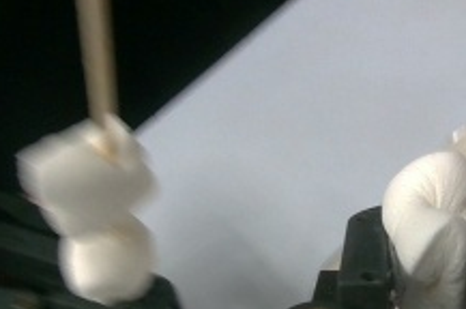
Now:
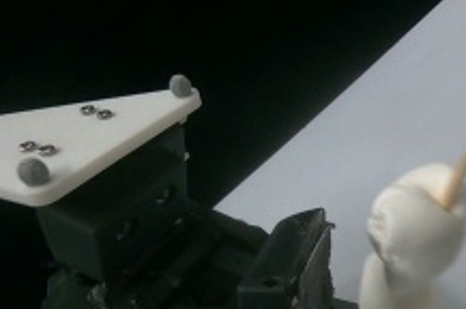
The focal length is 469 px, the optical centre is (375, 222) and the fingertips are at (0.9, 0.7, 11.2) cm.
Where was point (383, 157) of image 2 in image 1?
[237, 143]
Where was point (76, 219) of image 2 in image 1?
out of view
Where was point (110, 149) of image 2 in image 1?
out of view
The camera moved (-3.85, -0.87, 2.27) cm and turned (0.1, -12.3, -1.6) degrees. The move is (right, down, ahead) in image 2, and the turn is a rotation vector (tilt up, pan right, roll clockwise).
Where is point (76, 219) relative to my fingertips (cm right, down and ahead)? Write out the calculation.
Same point in image 1: out of view, so can't triangulate
Depth ≈ 16.3 cm
Right of the camera = (x − centre x) × depth / focal length = (76 − 375) × 16.3 / 469 = -10.4 cm
Down from the camera = (y − centre y) × depth / focal length = (219 − 222) × 16.3 / 469 = -0.1 cm
Offset = (right, down, depth) − fingertips = (-10.4, -0.1, 16.3) − (0.9, 0.7, 11.2) = (-11.3, -0.8, 5.1) cm
Between the fingers? no
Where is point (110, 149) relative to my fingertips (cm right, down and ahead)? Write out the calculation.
Same point in image 1: out of view, so can't triangulate
Depth ≈ 15.3 cm
Right of the camera = (x − centre x) × depth / focal length = (110 − 375) × 15.3 / 469 = -8.6 cm
Down from the camera = (y − centre y) × depth / focal length = (149 − 222) × 15.3 / 469 = -2.4 cm
Offset = (right, down, depth) − fingertips = (-8.6, -2.4, 15.3) − (0.9, 0.7, 11.2) = (-9.5, -3.1, 4.1) cm
Between the fingers? no
